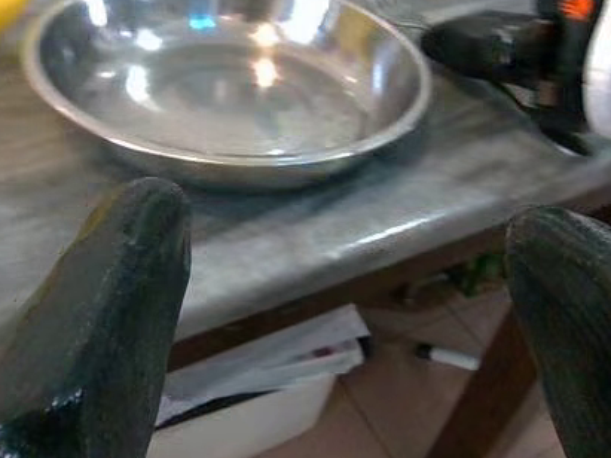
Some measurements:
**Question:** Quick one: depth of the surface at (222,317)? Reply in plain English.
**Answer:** The distance between the lens and the surface at (222,317) is 20.0 cm.

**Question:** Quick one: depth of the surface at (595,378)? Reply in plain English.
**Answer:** The distance between the lens and the surface at (595,378) is 7.5 cm.

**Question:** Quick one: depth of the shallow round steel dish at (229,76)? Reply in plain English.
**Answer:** The distance between the lens and the shallow round steel dish at (229,76) is 27.9 cm.

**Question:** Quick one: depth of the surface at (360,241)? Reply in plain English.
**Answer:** The distance between the lens and the surface at (360,241) is 22.0 cm.

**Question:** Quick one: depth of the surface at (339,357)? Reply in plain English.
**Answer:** The distance between the lens and the surface at (339,357) is 75.6 cm.

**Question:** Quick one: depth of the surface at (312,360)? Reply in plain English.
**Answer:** The distance between the lens and the surface at (312,360) is 74.4 cm.

